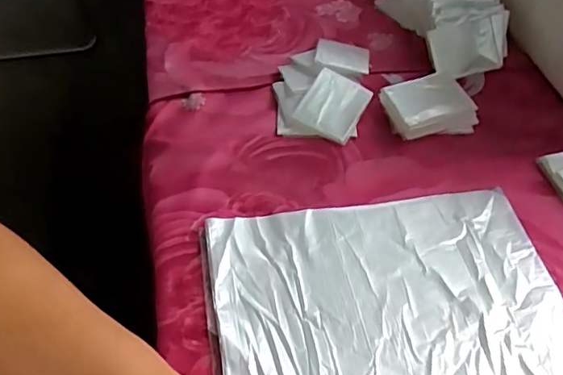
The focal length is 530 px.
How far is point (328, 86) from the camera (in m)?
0.613
